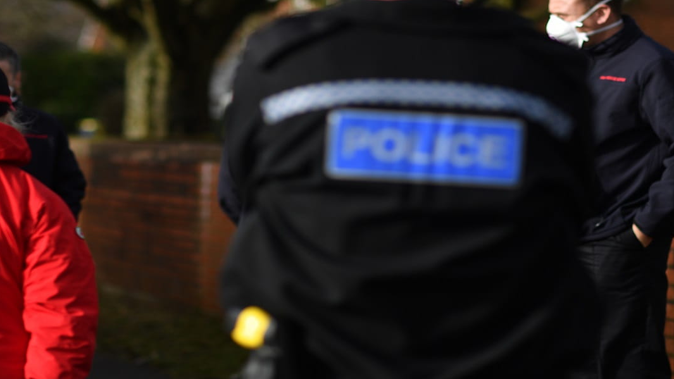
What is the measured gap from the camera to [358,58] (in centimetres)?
421

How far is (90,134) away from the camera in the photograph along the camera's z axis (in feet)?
164

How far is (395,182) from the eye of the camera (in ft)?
13.6

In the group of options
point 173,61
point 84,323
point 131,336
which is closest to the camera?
point 84,323

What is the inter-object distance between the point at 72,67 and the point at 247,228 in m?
73.3

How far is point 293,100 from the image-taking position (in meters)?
4.25

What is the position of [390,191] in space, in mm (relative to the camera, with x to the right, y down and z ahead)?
(90, 3, 4156)

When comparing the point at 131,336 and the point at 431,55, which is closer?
the point at 431,55

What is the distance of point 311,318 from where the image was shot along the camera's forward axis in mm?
4243

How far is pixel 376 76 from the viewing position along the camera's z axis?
419cm

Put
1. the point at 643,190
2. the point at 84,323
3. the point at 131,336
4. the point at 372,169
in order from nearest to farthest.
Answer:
the point at 372,169 < the point at 84,323 < the point at 643,190 < the point at 131,336

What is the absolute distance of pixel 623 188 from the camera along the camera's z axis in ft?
32.1

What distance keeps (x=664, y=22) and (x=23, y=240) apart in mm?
62915

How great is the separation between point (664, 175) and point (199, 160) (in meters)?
10.9

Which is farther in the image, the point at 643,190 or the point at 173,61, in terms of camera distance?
the point at 173,61

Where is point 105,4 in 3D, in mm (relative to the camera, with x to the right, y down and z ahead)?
(-3161, -2523, 33866)

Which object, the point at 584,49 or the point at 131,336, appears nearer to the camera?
the point at 584,49

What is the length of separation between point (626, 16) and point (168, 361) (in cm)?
761

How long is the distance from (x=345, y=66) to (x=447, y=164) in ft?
0.79

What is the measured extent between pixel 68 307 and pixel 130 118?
2747cm

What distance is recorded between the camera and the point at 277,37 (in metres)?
4.32

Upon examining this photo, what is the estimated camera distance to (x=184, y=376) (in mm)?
16133

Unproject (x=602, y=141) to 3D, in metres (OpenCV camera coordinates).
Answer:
(1.06, -0.19, 9.87)
